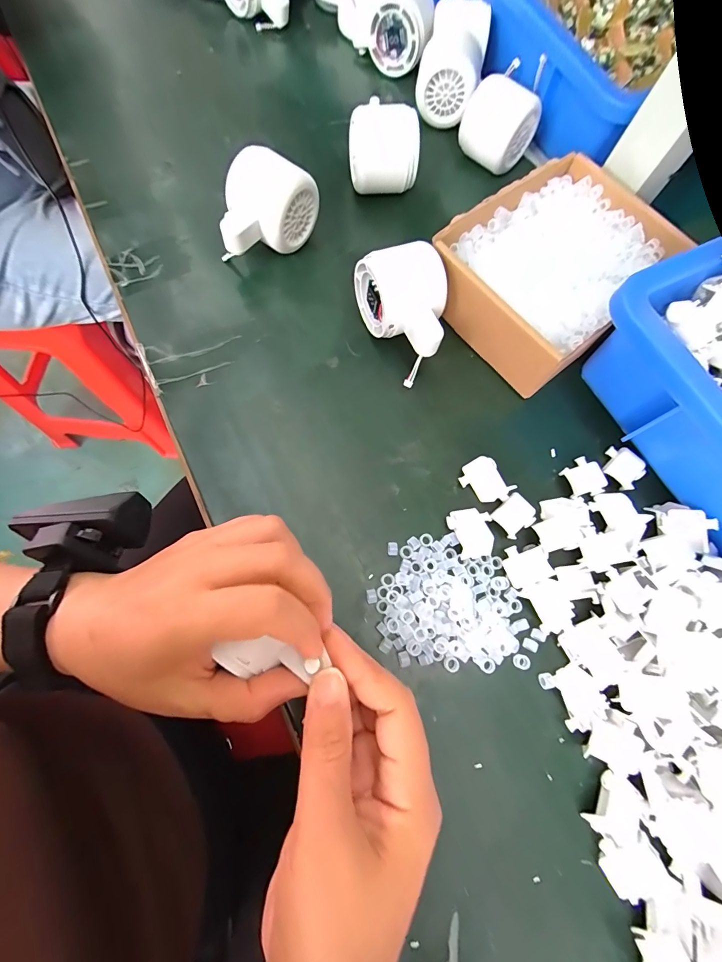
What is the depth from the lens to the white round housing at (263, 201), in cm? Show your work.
Edges: (269, 148), (270, 248)
Physical size across the view ~ 7.9 cm
Apparent size = sqrt((270 - 269)**2 + (248 - 148)**2) = 100 px
Focal length ~ 390 px
Depth = focal length * physical size / apparent size = 390 * 7.9 / 100 = 30.8 cm
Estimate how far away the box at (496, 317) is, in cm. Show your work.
Edges: (465, 342), (626, 186)
Physical size across the view ~ 18.1 cm
Apparent size = sqrt((626 - 465)**2 + (342 - 186)**2) = 224 px
Depth = focal length * physical size / apparent size = 390 * 18.1 / 224 = 31.5 cm
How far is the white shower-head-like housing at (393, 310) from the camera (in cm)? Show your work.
Edges: (377, 250), (410, 388)
Physical size across the view ~ 10.7 cm
Apparent size = sqrt((410 - 377)**2 + (388 - 250)**2) = 142 px
Depth = focal length * physical size / apparent size = 390 * 10.7 / 142 = 29.4 cm
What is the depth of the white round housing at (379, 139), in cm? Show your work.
Edges: (375, 96), (375, 195)
Physical size across the view ~ 8.7 cm
Apparent size = 195 - 96 = 99 px
Depth = focal length * physical size / apparent size = 390 * 8.7 / 99 = 34.3 cm
